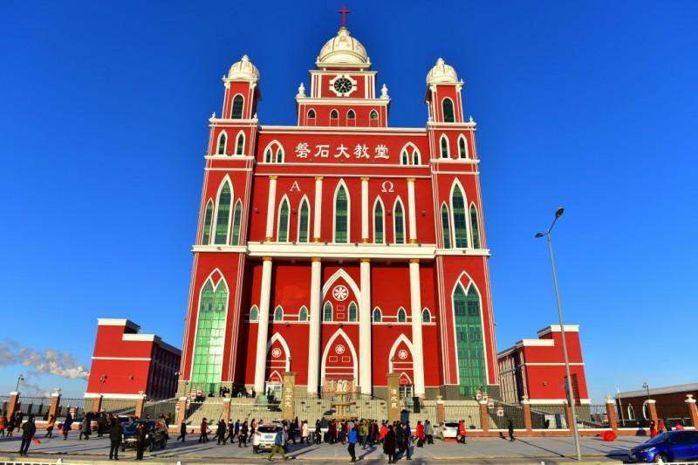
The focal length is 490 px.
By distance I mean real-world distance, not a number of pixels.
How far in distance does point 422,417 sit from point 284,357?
506 inches

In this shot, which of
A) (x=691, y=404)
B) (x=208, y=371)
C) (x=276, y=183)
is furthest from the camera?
(x=276, y=183)

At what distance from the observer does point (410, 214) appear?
1747 inches

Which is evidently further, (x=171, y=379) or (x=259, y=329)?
(x=171, y=379)

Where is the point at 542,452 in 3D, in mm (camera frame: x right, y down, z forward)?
(8372, 9525, 21297)

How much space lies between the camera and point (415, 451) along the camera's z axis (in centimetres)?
2262

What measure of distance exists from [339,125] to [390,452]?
38267 millimetres

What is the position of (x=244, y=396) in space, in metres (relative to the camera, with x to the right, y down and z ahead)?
(-8.13, 12.78, 38.31)

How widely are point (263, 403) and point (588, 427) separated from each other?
21.6 m

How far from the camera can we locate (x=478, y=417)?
34188mm

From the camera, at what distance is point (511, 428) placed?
27453 mm

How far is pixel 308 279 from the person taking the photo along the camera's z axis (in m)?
43.3

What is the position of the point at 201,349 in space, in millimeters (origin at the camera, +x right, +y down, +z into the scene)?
(-11620, 9186, 38625)

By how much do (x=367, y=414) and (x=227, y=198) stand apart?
21.8 meters

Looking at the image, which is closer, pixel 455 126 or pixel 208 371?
pixel 208 371

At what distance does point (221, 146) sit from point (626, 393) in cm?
4929

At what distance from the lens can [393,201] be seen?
45188mm

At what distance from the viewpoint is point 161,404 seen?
115 ft

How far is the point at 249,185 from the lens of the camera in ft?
145

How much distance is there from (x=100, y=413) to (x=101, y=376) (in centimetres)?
1198

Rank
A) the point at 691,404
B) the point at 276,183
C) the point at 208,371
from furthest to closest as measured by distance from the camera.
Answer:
the point at 276,183 → the point at 208,371 → the point at 691,404

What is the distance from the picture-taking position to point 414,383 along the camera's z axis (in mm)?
39312

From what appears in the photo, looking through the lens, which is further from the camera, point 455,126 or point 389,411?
point 455,126
